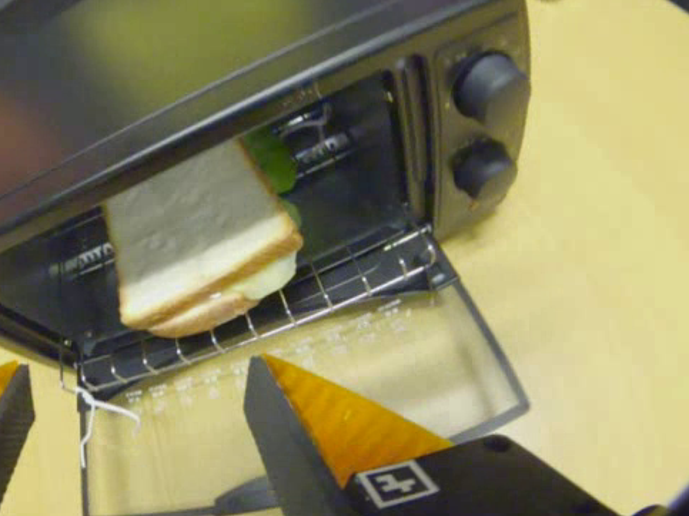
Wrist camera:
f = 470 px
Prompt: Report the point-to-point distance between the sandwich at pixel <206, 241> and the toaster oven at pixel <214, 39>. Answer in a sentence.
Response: They're about 11.3 cm apart.

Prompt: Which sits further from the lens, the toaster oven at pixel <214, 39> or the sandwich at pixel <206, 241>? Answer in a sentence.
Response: The sandwich is the farther one.

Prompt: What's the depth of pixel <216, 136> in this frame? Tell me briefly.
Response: About 15.3 cm.

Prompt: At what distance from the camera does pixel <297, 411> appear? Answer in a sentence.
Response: That's 12.1 cm.

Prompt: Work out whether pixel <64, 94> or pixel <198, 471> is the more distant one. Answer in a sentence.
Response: I'd go with pixel <198, 471>.

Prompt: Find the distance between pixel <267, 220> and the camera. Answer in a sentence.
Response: Pixel <267, 220> sits about 22.8 cm away.

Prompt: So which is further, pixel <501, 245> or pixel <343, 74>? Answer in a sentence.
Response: My answer is pixel <501, 245>.

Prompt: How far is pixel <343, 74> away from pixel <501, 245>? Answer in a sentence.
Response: I'd say 20.0 cm.

